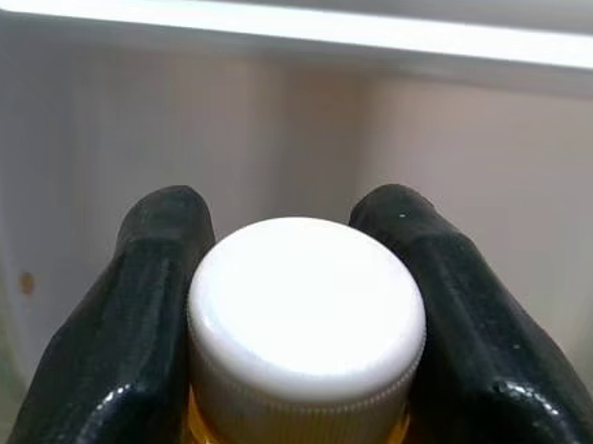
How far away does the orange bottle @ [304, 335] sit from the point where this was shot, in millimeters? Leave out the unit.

63

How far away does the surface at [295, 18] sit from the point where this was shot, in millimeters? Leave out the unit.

189

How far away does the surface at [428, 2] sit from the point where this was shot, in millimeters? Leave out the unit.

188

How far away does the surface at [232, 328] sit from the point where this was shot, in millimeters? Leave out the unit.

63

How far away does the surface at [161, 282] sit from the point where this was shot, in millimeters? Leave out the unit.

67

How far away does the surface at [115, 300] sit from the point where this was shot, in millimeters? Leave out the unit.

63

